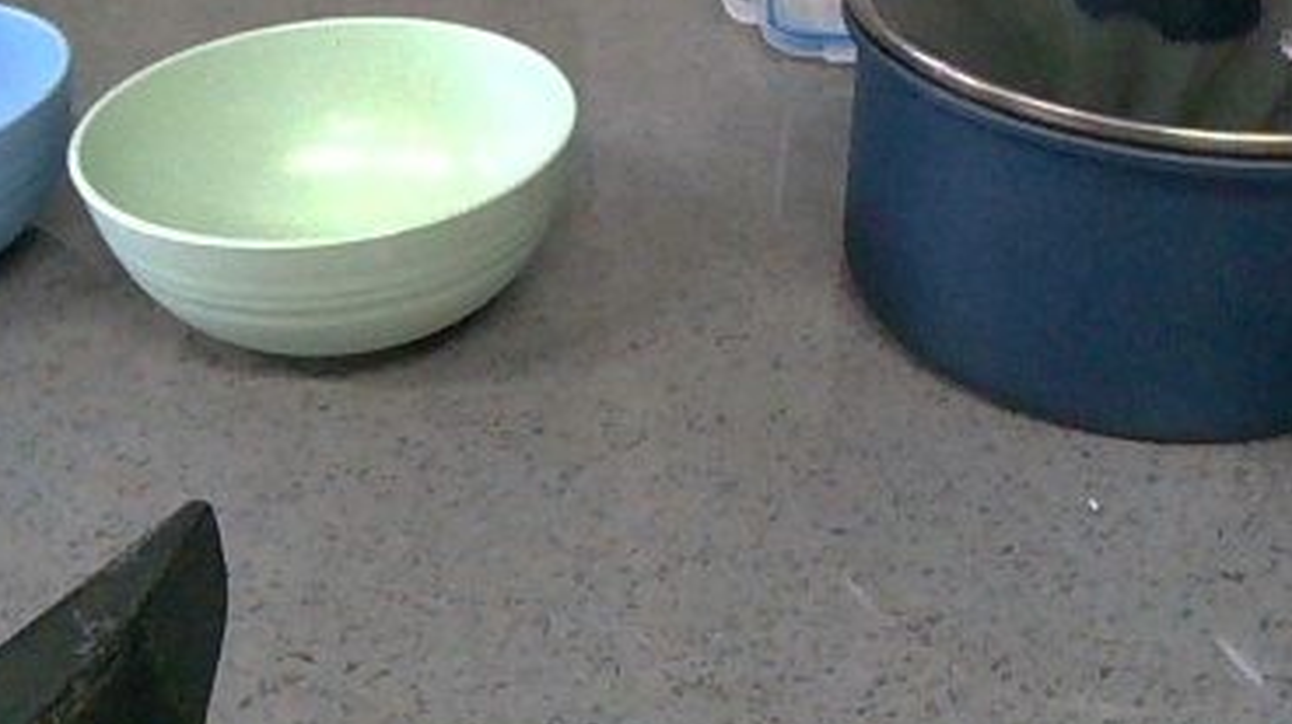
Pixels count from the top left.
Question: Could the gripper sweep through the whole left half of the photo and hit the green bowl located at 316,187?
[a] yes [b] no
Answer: [a]

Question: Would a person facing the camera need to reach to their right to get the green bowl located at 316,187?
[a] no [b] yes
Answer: [b]

